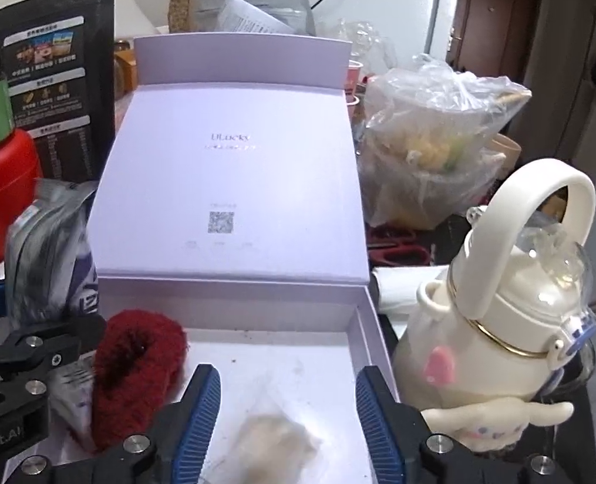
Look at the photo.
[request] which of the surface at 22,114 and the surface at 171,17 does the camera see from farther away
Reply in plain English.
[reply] I'd go with the surface at 171,17.
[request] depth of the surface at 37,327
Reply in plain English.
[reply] The depth is 11.0 cm.
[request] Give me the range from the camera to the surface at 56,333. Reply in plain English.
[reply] Looks like 11.5 cm.
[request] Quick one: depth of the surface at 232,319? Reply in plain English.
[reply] 27.2 cm or so.
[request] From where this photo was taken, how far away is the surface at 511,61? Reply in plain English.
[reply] It's 280.5 cm away.
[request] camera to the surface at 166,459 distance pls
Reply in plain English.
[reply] Estimated at 6.9 cm.
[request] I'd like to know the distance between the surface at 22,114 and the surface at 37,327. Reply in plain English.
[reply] I get 27.2 cm.
